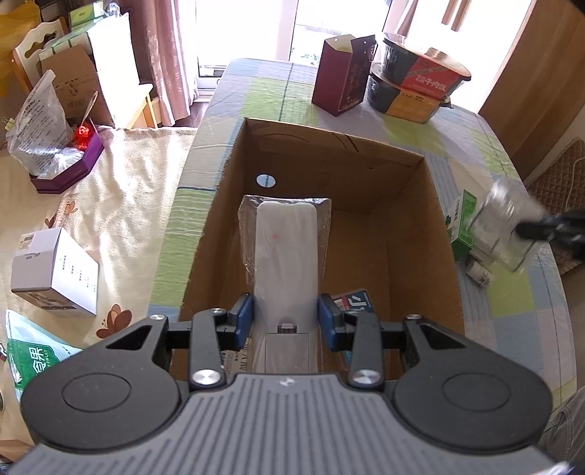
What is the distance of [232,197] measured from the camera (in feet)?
0.913

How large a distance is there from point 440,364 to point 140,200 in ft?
2.500

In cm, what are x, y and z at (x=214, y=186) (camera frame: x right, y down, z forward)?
(-10.4, -6.6, 38.0)

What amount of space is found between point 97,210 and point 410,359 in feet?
2.658

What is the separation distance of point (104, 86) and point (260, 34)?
1134 mm

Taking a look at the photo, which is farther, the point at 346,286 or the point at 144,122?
the point at 144,122

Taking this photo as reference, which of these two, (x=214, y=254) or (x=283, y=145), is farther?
(x=283, y=145)

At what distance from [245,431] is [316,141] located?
0.283m

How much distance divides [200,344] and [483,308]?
0.424 meters

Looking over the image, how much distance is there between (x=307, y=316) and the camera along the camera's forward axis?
0.139m

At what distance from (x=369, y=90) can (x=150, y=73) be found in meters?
1.263

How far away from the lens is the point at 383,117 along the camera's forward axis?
534 millimetres

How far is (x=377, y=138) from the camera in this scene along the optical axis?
490mm

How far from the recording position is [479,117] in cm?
65.9

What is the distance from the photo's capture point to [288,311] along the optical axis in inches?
5.52

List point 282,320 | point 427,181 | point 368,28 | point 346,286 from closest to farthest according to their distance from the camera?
point 282,320, point 427,181, point 346,286, point 368,28

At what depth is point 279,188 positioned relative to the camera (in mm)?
356

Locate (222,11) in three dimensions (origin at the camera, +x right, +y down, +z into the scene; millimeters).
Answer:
(-395, -1377, 1241)

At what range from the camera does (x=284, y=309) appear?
140 millimetres

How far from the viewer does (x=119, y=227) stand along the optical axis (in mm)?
619

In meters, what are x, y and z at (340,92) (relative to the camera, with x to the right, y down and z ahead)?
(0.101, -0.262, 0.456)

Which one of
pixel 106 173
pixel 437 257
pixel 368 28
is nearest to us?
pixel 437 257

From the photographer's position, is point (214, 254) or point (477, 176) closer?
point (214, 254)
